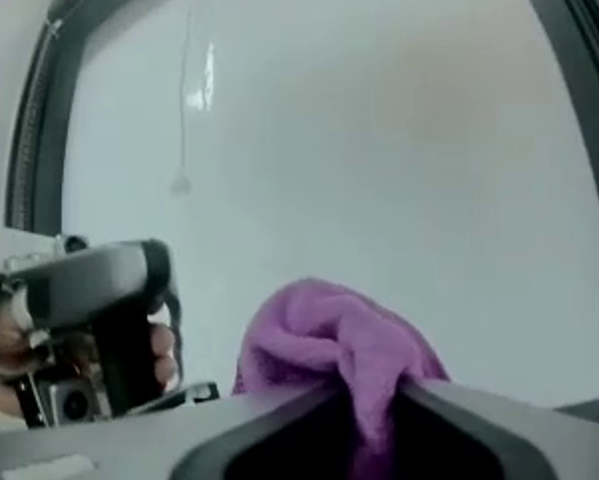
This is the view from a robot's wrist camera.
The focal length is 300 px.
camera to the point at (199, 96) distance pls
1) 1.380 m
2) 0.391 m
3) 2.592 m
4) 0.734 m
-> 2) 0.391 m
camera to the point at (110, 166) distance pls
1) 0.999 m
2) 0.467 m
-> 2) 0.467 m
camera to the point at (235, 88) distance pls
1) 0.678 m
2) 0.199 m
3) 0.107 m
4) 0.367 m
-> 4) 0.367 m
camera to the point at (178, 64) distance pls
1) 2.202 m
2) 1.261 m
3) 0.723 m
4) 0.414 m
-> 4) 0.414 m
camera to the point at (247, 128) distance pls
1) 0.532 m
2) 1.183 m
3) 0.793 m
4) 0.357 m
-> 4) 0.357 m
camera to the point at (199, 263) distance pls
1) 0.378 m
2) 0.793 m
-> 1) 0.378 m
